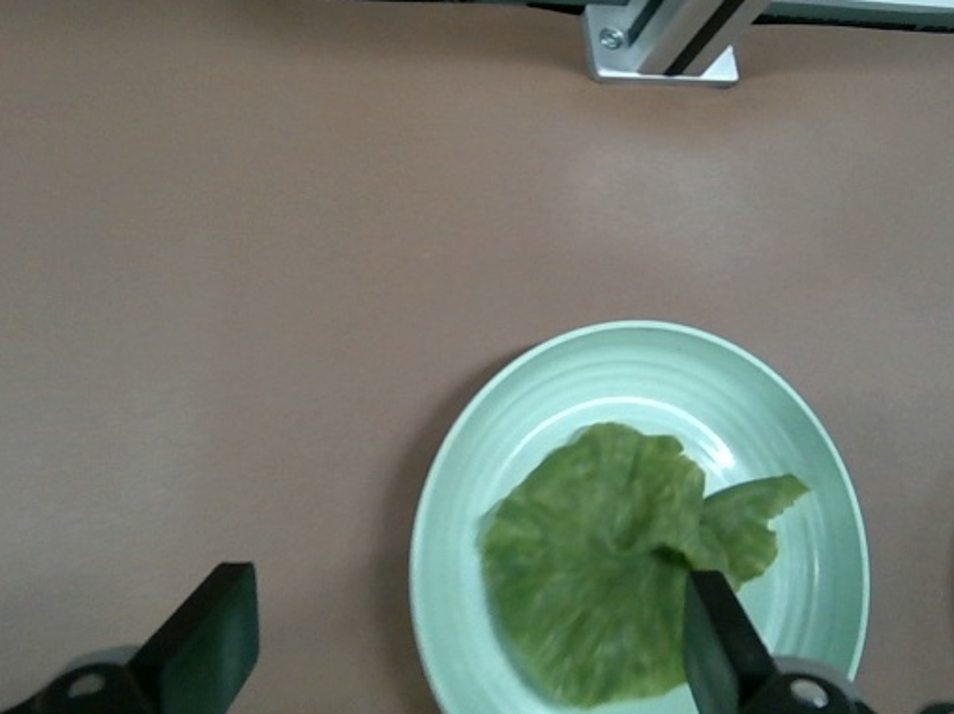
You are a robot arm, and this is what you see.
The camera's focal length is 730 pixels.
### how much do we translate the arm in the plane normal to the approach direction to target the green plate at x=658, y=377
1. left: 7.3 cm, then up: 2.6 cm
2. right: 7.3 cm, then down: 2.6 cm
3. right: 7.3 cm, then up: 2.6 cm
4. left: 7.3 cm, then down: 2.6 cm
3

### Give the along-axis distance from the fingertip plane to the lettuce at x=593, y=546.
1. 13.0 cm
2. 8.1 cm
1

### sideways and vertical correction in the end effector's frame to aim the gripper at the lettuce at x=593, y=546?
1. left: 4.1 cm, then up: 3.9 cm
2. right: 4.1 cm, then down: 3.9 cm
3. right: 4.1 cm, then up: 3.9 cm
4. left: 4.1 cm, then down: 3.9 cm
2

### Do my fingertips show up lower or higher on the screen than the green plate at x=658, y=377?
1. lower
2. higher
1

